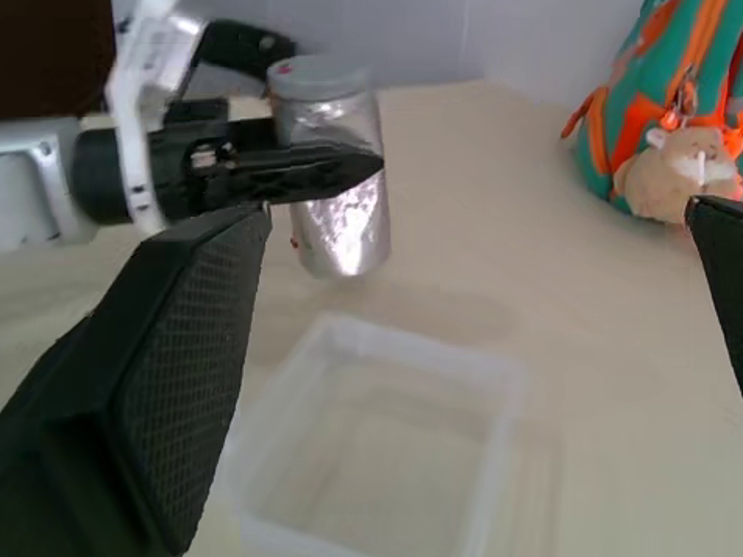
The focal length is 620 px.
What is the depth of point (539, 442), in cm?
30.4
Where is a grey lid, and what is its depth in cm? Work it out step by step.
Location: (312, 75)
Edge pixels: (267, 78), (367, 78)
Size in the image = 367 − 267 = 100 px
Actual size ≈ 4.6 cm
Distance = focal length × actual size ÷ size in the image = 620 × 4.6 ÷ 100 = 28.5 cm
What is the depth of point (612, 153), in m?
0.562
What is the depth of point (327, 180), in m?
0.289
